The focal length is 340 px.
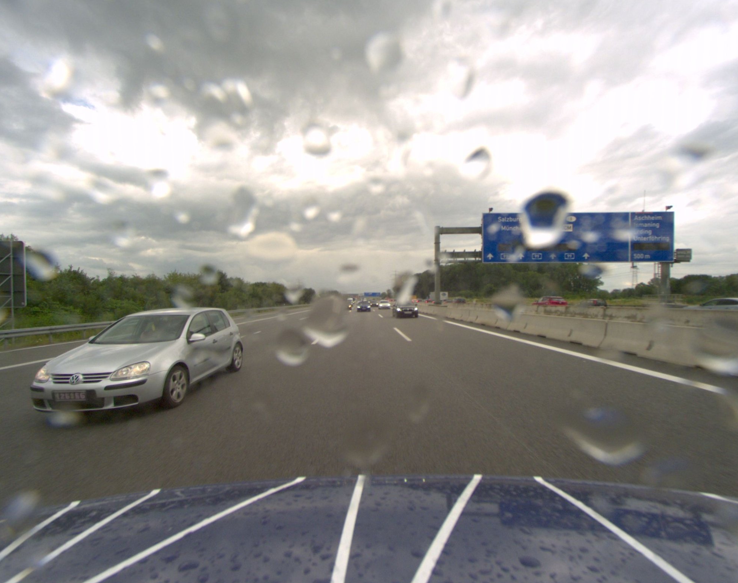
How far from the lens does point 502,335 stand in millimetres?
14136

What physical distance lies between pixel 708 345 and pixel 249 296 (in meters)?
80.5

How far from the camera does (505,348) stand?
10.8 m

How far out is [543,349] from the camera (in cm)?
1020

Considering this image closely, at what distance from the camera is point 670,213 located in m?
39.4

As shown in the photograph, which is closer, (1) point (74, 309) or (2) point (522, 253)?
(1) point (74, 309)

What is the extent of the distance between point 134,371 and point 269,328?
56.7ft

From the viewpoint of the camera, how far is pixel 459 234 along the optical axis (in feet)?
135

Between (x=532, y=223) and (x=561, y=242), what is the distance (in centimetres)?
395

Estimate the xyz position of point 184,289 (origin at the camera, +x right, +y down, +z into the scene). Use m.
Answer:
(-29.65, -0.26, 54.28)

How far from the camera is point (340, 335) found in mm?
16098

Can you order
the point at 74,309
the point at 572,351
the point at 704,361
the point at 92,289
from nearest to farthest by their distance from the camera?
the point at 704,361
the point at 572,351
the point at 74,309
the point at 92,289

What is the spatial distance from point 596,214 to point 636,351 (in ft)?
124

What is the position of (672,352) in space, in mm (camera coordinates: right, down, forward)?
(6436, 1303, 7395)

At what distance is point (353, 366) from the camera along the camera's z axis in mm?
8528

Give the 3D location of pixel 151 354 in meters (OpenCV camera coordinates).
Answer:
(-3.36, 0.98, 5.18)

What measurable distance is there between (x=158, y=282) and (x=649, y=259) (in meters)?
59.7

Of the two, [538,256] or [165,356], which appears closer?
[165,356]

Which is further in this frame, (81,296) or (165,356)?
(81,296)

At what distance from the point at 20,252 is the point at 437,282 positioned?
3479 centimetres

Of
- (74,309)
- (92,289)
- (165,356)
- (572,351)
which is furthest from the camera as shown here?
(92,289)

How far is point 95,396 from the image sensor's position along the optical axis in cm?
431

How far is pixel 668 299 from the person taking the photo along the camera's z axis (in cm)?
4071
